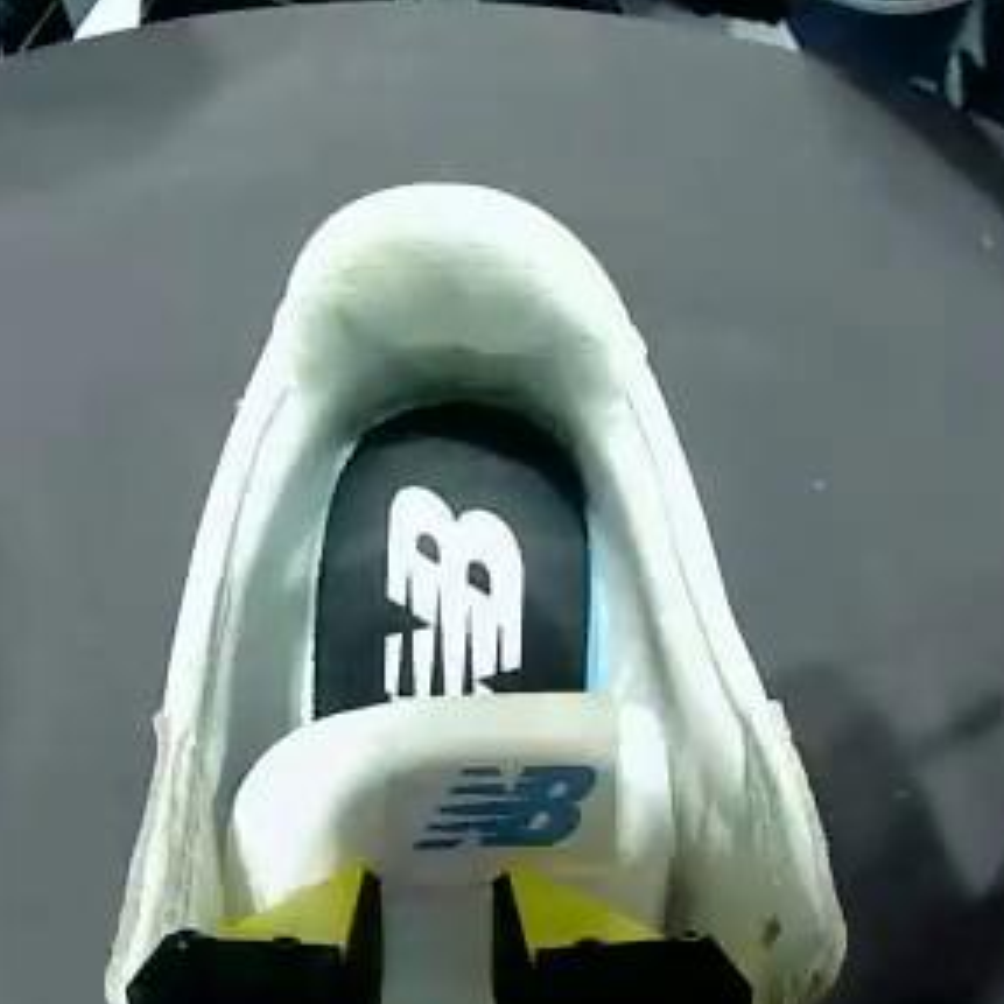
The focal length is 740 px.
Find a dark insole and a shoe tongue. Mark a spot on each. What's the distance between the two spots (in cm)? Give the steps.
Dark insole: at (453, 568), depth ≈ 16.1 cm
Shoe tongue: at (540, 760), depth ≈ 11.6 cm
Offset in the image plane ≈ 3.6 cm
Depth offset = 16.1 - 11.6 = 4.5 cm
Total distance = √(offset in the image plane² + depth offset²) = √(3.6² + 4.5²) = 5.8 cm
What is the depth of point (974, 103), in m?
0.804
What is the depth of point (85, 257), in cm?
22.5
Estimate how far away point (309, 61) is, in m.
0.258
